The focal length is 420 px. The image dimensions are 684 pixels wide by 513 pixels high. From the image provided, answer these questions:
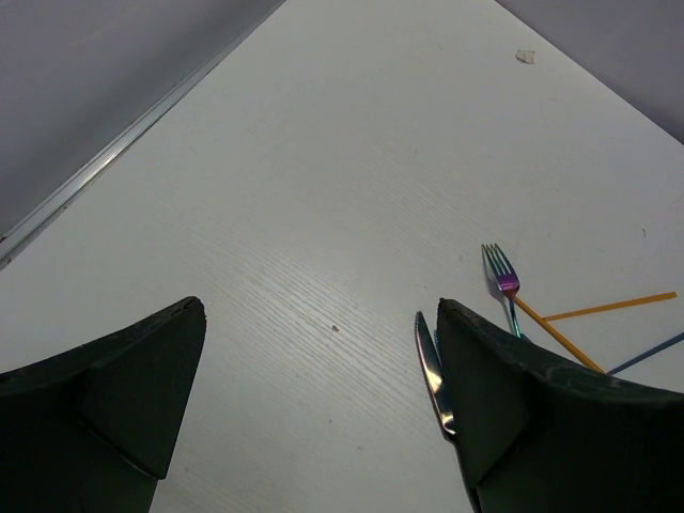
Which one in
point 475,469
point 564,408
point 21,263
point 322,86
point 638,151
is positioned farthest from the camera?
point 638,151

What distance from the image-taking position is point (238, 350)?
1.178ft

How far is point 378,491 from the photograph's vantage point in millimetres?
353

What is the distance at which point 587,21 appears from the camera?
1.724 ft

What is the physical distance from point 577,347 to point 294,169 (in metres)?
0.348

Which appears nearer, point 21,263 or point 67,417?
point 67,417

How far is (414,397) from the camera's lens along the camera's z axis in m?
0.382

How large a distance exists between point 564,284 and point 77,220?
19.18 inches

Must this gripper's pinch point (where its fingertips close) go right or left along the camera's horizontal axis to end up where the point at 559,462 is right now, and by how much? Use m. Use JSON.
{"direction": "right", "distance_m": 0.042}

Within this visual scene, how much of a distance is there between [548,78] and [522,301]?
1.013 feet

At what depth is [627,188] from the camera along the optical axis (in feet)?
1.698

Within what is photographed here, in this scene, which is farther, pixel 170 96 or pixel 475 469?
pixel 170 96

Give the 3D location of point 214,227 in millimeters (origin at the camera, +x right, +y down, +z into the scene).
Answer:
(-110, -31, 384)

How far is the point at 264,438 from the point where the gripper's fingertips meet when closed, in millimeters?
239

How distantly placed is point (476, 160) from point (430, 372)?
0.244 m

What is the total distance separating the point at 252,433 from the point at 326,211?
212mm

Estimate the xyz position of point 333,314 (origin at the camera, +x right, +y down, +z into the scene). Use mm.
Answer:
(0, 50, 387)

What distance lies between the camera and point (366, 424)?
1.199 ft

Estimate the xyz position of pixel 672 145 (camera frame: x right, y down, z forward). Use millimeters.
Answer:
(456, -154, 559)

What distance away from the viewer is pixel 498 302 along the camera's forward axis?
0.430 meters

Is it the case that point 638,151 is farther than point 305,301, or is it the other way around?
point 638,151

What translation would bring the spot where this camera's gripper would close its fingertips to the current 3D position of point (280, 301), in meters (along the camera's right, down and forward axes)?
(-0.043, 0.020, 0.229)

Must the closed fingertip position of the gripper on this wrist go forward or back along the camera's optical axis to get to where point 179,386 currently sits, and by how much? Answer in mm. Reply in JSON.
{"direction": "back", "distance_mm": 24}

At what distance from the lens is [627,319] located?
1.518 feet

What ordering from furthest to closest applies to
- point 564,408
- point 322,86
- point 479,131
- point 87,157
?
point 479,131 > point 322,86 > point 87,157 > point 564,408

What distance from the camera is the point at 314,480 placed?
344 mm

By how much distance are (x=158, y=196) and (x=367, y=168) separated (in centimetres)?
20.6
